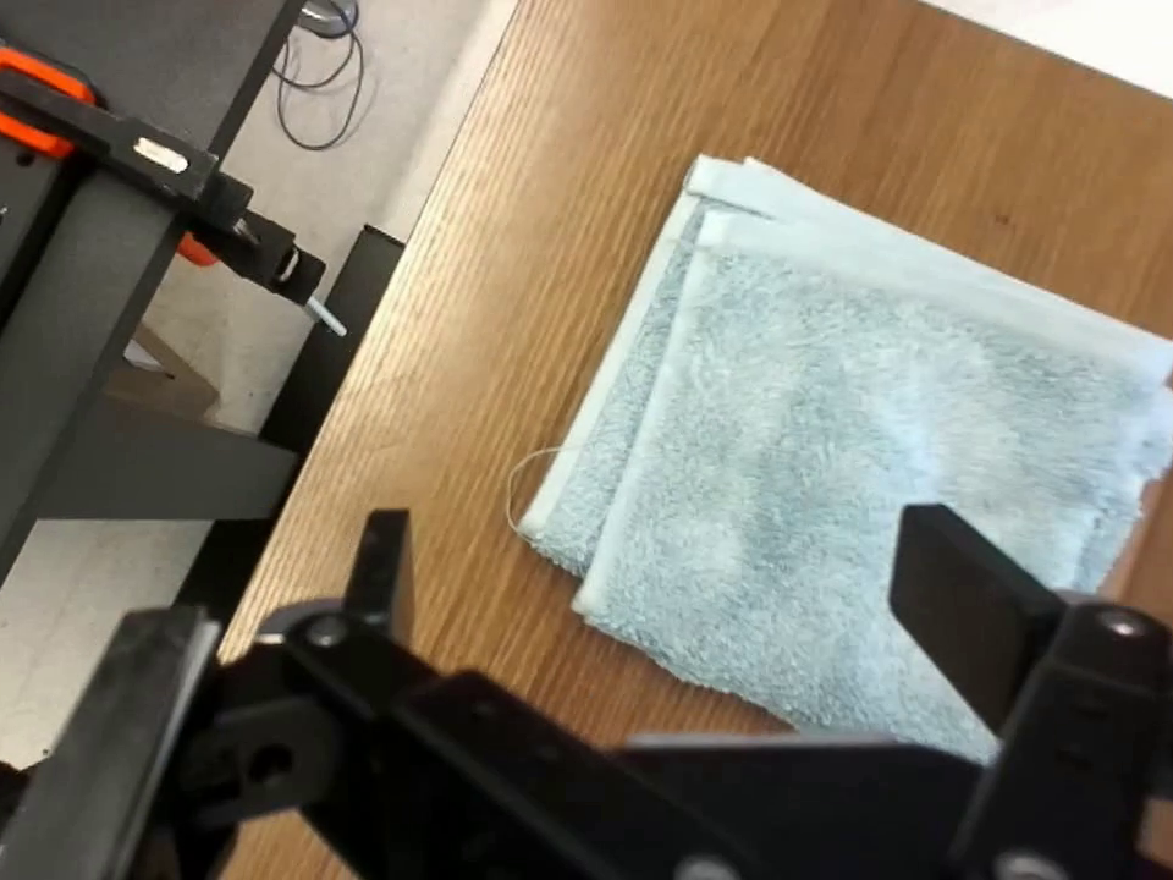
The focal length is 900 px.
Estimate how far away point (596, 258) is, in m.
0.337
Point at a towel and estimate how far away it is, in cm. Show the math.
Location: (841, 380)
Edge pixels: (600, 369), (1097, 583)
Apparent size = √((1097 - 600)² + (583 - 369)²) = 541 px
Physical size ≈ 19.0 cm
Depth = focal length · physical size / apparent size = 900 · 19.0 / 541 = 31.6 cm
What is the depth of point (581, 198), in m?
0.339
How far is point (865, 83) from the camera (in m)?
0.339
